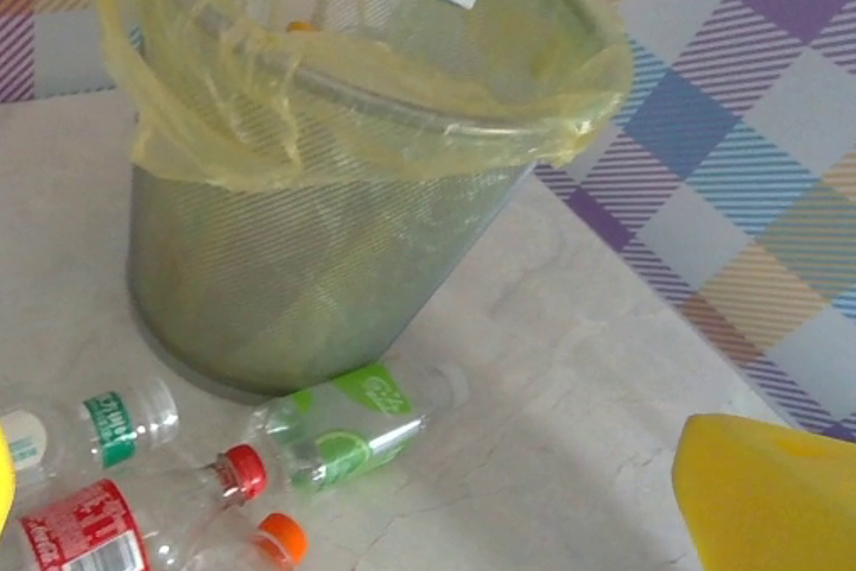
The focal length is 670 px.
> After trading the spots of the red-labelled bottle @ [85, 544] and the green-labelled bottle @ [346, 421], which way would the green-labelled bottle @ [346, 421] have moved in the picture, right or left?
(A) right
(B) left
(B) left
> If this photo were flipped top-to-bottom, would the green-labelled bottle @ [346, 421] appear to the right or left of the red-labelled bottle @ [85, 544]?
(A) right
(B) left
(A) right
